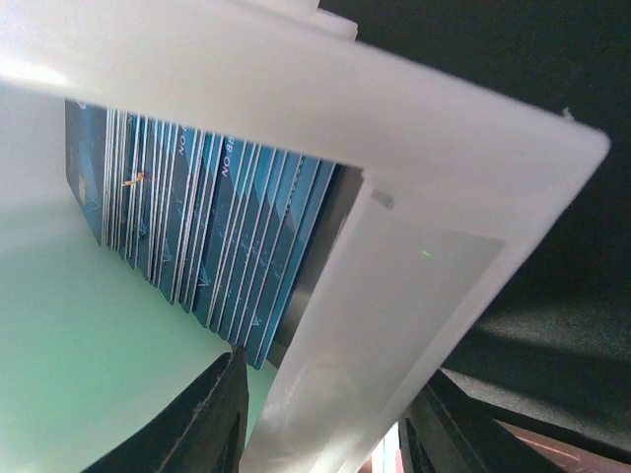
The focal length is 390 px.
how far away is the point at (536, 55) from the camera in this shot
Answer: 0.070 metres.
Estimate the true distance between the point at (471, 46) and the point at (357, 237).
Answer: 0.048 metres.
Depth of the point at (388, 363) from the viewer?
Answer: 0.070 metres.
Range to the point at (471, 46)?
Answer: 0.076 metres.
Could you estimate how far the point at (357, 237) is from the camera?
Answer: 0.060 metres.
